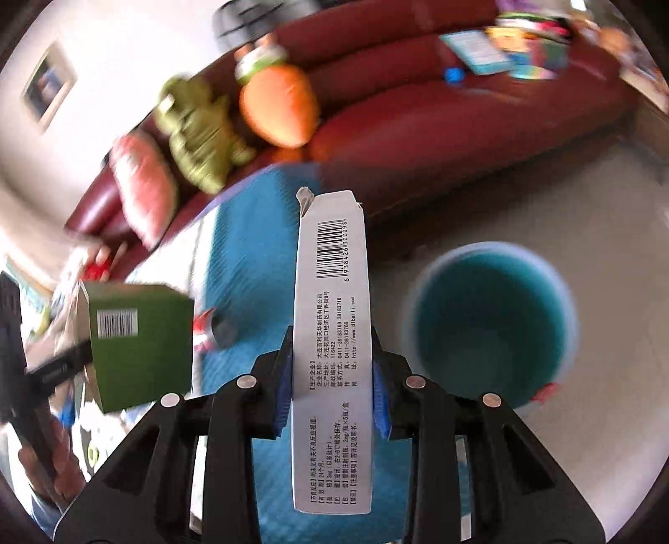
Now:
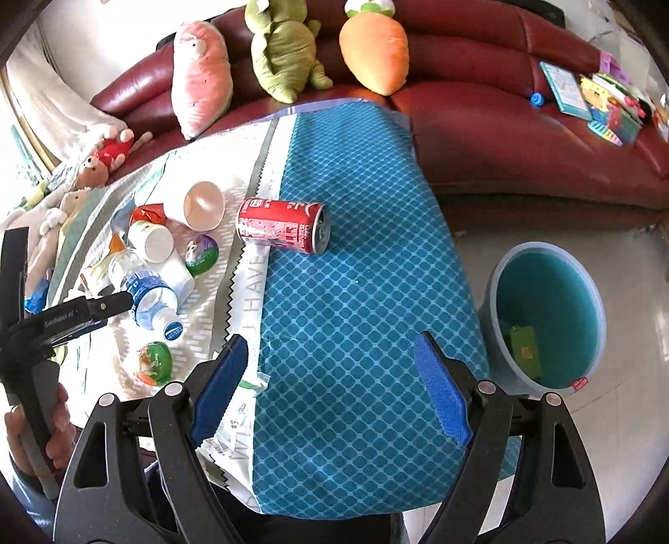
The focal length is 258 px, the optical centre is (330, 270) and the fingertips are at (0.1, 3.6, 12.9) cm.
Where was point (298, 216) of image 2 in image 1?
[200, 324]
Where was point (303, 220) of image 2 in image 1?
[203, 327]
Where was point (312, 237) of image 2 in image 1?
[214, 340]
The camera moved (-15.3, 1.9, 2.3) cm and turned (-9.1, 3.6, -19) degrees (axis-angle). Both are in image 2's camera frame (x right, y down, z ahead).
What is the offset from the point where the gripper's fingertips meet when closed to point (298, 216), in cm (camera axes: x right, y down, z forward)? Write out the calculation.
In image 1: (200, 324)
Lens distortion: too large to triangulate
Depth by eye ≈ 24.5 cm
Right of the camera = (x - centre x) * depth / focal length = (298 - 330) * 24.5 / 258 = -3.0 cm
Down from the camera = (y - centre y) * depth / focal length = (216 - 270) * 24.5 / 258 = -5.1 cm
From the fingertips = (right, down, depth) - fingertips = (-3.0, -5.1, 24.5) - (0.1, 3.6, 12.9) = (-3.1, -8.7, 11.6) cm
Between the fingers? no
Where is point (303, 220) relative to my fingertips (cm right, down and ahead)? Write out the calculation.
In image 1: (203, 327)
Lens distortion: too large to triangulate
Depth by eye ≈ 24.3 cm
Right of the camera = (x - centre x) * depth / focal length = (303 - 330) * 24.3 / 258 = -2.5 cm
Down from the camera = (y - centre y) * depth / focal length = (220 - 270) * 24.3 / 258 = -4.7 cm
From the fingertips = (right, down, depth) - fingertips = (-2.5, -4.7, 24.3) - (0.1, 3.6, 12.9) = (-2.6, -8.3, 11.4) cm
Between the fingers? no
